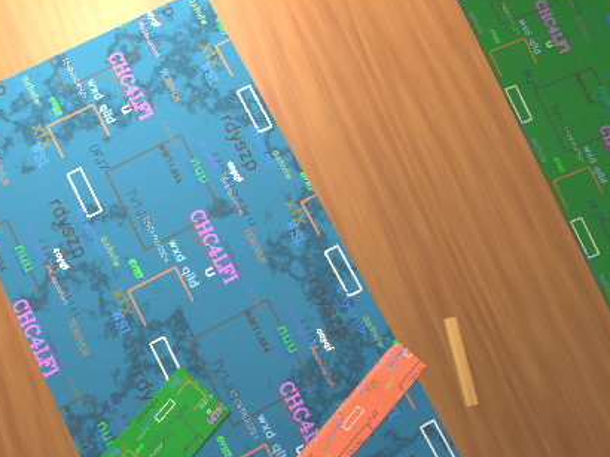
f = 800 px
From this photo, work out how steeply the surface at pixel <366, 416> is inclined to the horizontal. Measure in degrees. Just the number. 0
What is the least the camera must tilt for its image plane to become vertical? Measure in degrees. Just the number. 78
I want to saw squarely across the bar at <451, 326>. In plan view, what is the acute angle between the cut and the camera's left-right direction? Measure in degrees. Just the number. 17
